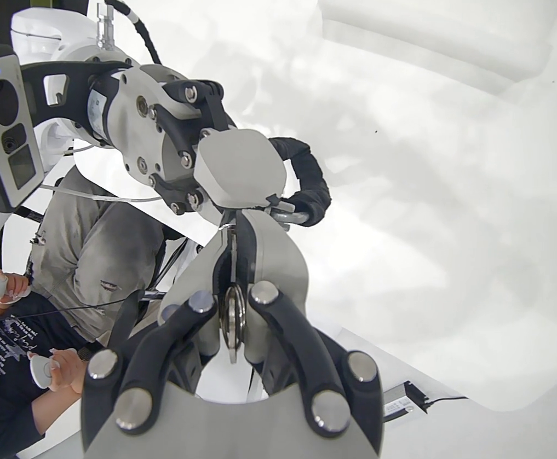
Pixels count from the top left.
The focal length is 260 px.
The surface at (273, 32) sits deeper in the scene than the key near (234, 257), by 25.1 cm.
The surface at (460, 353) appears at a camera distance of 44.1 cm.
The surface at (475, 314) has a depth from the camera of 41.7 cm.
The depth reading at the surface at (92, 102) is 16.3 cm.
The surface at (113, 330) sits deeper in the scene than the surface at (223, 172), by 54.4 cm.
